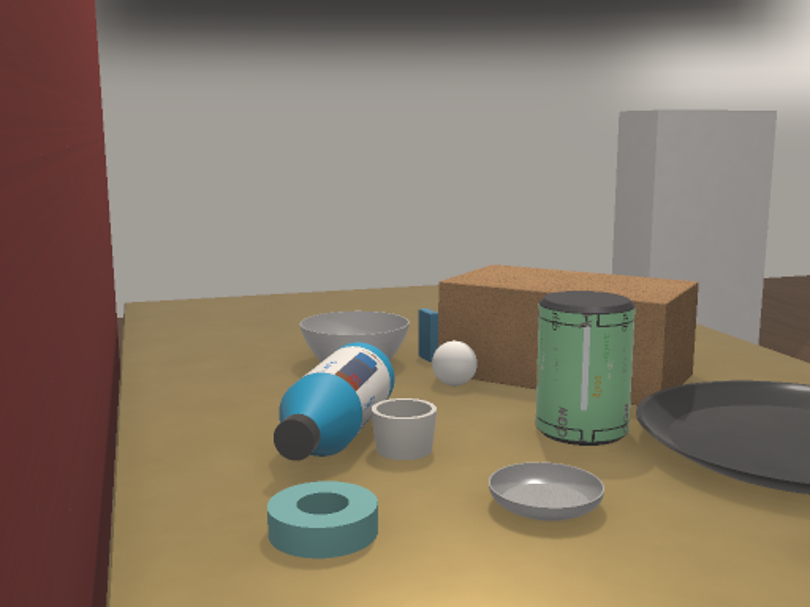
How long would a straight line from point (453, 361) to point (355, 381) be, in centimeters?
16.7
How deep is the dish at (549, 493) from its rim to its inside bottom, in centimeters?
1.2
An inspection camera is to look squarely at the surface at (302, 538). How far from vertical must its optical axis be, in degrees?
90
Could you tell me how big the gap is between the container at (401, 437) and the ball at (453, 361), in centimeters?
13.2
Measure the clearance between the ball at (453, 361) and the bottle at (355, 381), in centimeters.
7.8
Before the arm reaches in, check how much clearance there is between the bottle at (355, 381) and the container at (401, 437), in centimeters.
0.4
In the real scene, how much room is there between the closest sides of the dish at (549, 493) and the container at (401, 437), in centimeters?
7.6
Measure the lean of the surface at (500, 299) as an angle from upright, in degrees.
0
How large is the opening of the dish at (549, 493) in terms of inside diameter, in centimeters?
7.2
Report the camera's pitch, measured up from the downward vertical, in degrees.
79
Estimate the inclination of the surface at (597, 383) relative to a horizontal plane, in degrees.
90
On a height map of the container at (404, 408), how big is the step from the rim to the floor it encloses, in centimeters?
2.8
